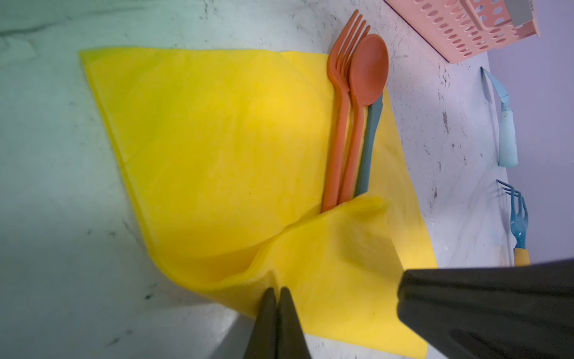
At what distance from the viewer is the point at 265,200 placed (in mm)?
101

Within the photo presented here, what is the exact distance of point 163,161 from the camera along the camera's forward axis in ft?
0.254

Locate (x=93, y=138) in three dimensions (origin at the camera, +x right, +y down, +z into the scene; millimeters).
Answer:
(-63, -12, 67)

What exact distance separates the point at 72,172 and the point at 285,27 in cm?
12.0

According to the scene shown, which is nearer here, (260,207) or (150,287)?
(150,287)

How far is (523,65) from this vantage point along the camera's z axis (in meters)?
0.516

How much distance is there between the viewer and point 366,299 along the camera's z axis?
0.125 meters

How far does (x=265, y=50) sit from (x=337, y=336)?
0.149 meters

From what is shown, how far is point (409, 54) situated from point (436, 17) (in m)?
0.041

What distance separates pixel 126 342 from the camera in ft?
0.219

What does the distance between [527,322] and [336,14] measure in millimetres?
182

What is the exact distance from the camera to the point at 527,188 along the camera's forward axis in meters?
0.506

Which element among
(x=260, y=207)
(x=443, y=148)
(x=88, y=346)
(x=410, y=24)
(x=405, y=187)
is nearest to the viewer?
(x=88, y=346)

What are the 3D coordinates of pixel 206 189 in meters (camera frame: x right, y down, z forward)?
(-0.032, 0.004, 0.085)

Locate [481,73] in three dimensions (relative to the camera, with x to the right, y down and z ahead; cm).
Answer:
(39.7, -20.3, 45.5)

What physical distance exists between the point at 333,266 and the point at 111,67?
4.87 inches

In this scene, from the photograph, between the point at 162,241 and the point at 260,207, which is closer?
the point at 162,241

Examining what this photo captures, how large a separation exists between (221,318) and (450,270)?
0.088 m

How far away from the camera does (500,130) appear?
446 mm

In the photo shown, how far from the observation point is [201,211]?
0.273 feet

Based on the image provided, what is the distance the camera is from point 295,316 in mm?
77

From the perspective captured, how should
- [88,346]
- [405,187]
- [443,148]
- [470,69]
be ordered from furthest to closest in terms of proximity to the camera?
[470,69] > [443,148] > [405,187] > [88,346]
